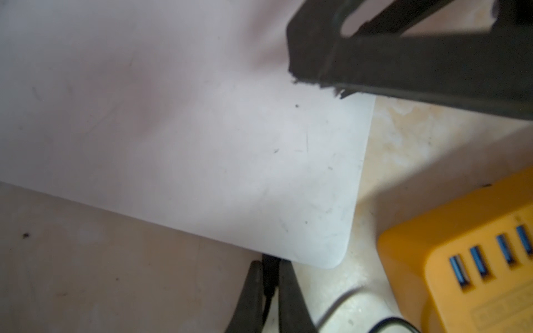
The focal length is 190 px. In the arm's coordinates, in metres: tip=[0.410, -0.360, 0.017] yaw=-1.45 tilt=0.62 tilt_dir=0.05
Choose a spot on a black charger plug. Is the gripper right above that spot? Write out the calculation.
Black charger plug: at (270, 273)
Spot straight below the gripper: (269, 270)
Offset right in the picture ≈ 0.000 m
Offset up in the picture ≈ -0.001 m
Picture right, in the arm's axes = (cos(yaw), sin(yaw)) = (cos(-1.45), sin(-1.45)) = (0.121, -0.993)
Picture up, in the arm's axes = (-sin(yaw), cos(yaw)) = (0.993, 0.121)
Move = offset right × picture right + offset up × picture up = 0.000 × (0.121, -0.993) + (-0.001) × (0.993, 0.121) = (-0.001, 0.000) m
New position = tip + move = (0.410, -0.360) + (-0.001, 0.000) = (0.409, -0.360) m
Length of the move = √((-0.001)² + 0.000²) = 0.001 m
Lined up (within 0.02 m)? 0.001 < 0.02, so yes
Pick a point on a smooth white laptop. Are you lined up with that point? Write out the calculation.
Smooth white laptop: at (201, 143)
Spot straight below the gripper: (269, 270)
Offset right in the picture ≈ -0.033 m
Offset up in the picture ≈ 0.058 m
Picture right, in the arm's axes = (cos(yaw), sin(yaw)) = (cos(-1.45), sin(-1.45)) = (0.121, -0.993)
Picture up, in the arm's axes = (-sin(yaw), cos(yaw)) = (0.993, 0.121)
Move = offset right × picture right + offset up × picture up = -0.033 × (0.121, -0.993) + 0.058 × (0.993, 0.121) = (0.054, 0.040) m
New position = tip + move = (0.410, -0.360) + (0.054, 0.040) = (0.464, -0.320) m
Length of the move = √(0.054² + 0.040²) = 0.067 m
Lined up (within 0.02 m)? 0.067 ≥ 0.02, so no
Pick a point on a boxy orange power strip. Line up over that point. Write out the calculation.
Boxy orange power strip: at (461, 259)
Spot straight below the gripper: (269, 270)
Offset right in the picture ≈ 0.076 m
Offset up in the picture ≈ 0.011 m
Picture right, in the arm's axes = (cos(yaw), sin(yaw)) = (cos(-1.45), sin(-1.45)) = (0.121, -0.993)
Picture up, in the arm's axes = (-sin(yaw), cos(yaw)) = (0.993, 0.121)
Move = offset right × picture right + offset up × picture up = 0.076 × (0.121, -0.993) + 0.011 × (0.993, 0.121) = (0.020, -0.074) m
New position = tip + move = (0.410, -0.360) + (0.020, -0.074) = (0.430, -0.434) m
Length of the move = √(0.020² + (-0.074)²) = 0.077 m
Lined up already (within 0.02 m)? 0.077 ≥ 0.02, so no
